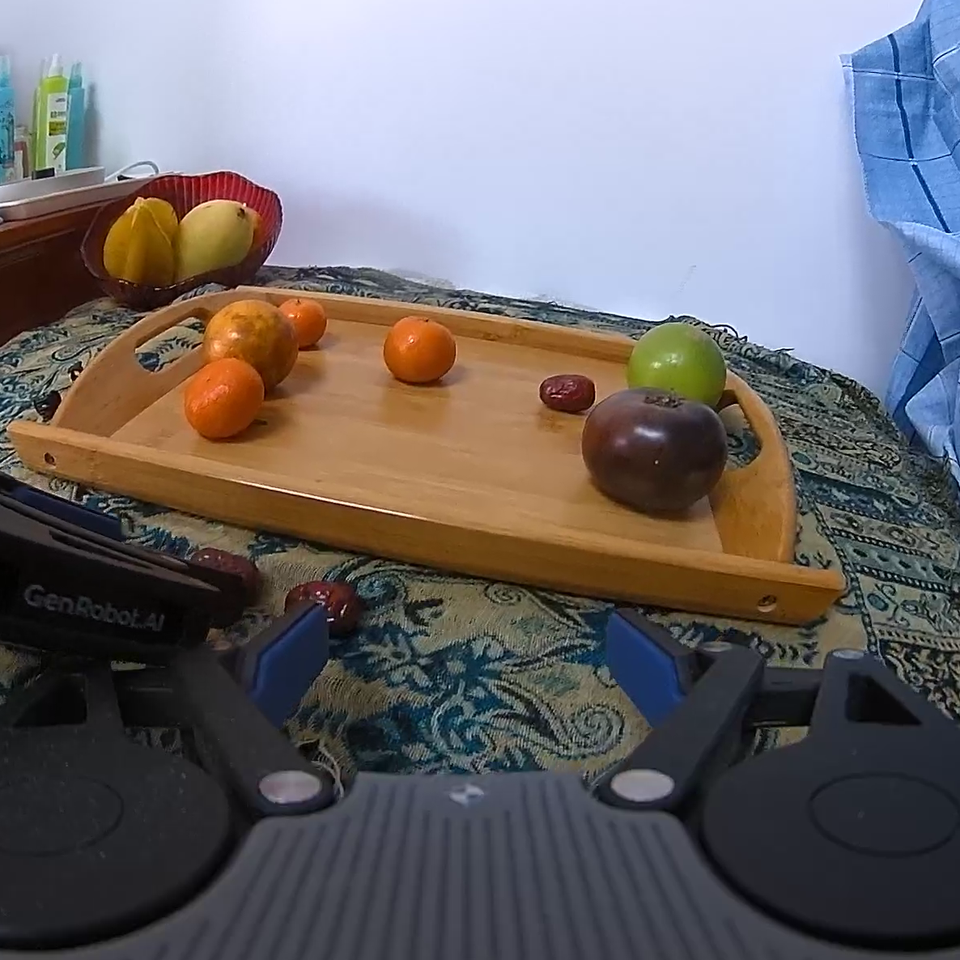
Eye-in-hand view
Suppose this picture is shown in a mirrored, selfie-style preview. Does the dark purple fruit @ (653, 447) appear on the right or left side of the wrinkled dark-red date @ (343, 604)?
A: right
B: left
B

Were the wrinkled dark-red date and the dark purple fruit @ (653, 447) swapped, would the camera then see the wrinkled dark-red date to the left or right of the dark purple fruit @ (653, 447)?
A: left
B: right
B

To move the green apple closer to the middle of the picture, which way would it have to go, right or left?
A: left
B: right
A

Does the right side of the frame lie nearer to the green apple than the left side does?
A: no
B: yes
B

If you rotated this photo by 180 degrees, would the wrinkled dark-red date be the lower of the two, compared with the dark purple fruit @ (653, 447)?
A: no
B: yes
A

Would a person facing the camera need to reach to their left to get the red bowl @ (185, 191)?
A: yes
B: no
B

